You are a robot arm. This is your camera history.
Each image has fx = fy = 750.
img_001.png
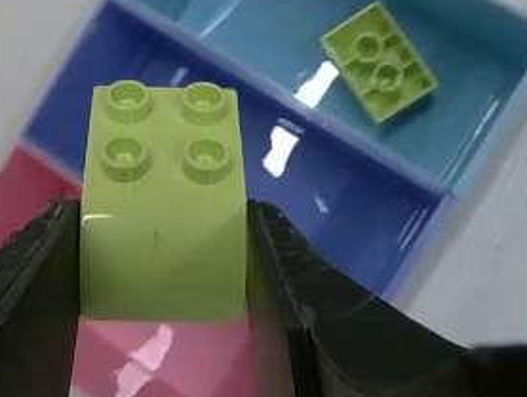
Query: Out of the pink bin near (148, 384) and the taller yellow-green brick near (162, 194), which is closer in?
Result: the taller yellow-green brick
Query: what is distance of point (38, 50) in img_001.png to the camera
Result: ~0.389 metres
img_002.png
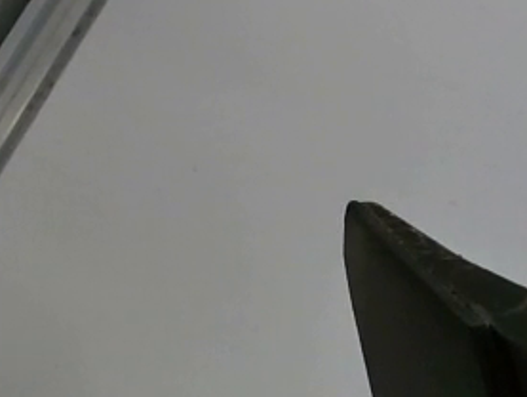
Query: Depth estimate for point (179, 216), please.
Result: ~0.442 metres
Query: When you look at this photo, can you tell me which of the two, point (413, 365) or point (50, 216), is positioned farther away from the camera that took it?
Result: point (50, 216)
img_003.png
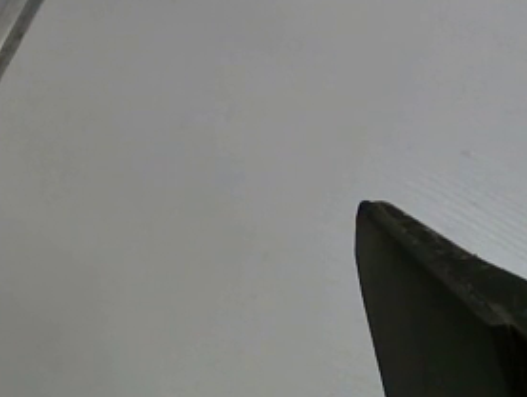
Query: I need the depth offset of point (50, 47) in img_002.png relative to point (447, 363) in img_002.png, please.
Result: ~0.372 metres
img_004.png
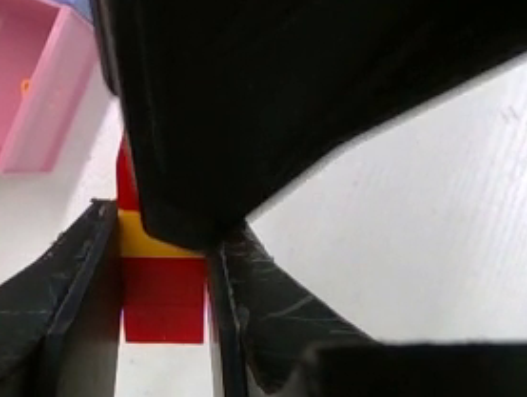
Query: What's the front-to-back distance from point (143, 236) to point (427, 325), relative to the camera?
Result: ~0.251 metres
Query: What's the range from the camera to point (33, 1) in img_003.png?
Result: ~0.411 metres
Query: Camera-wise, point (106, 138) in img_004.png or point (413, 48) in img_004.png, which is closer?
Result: point (413, 48) in img_004.png
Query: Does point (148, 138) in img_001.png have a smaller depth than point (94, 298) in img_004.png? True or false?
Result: false
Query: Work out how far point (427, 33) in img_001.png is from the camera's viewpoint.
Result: ~0.357 metres
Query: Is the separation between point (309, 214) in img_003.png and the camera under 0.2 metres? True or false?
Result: false
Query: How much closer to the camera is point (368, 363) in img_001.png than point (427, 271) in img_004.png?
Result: 0.297 metres
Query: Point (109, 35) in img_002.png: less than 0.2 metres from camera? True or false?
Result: false
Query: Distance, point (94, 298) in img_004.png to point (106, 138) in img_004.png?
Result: ~0.281 metres
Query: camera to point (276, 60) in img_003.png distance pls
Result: ~0.413 metres
